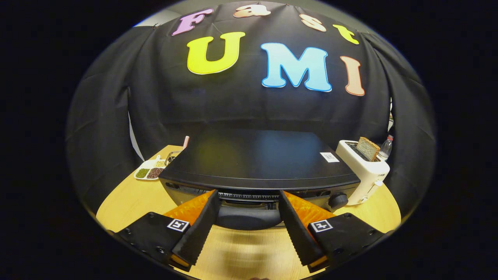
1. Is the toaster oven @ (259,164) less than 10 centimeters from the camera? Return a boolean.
false
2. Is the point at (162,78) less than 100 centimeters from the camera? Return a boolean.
true
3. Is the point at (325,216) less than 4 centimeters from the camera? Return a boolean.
false
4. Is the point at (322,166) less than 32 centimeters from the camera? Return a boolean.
true
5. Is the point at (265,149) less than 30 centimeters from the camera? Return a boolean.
true
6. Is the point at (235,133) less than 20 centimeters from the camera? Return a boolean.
false
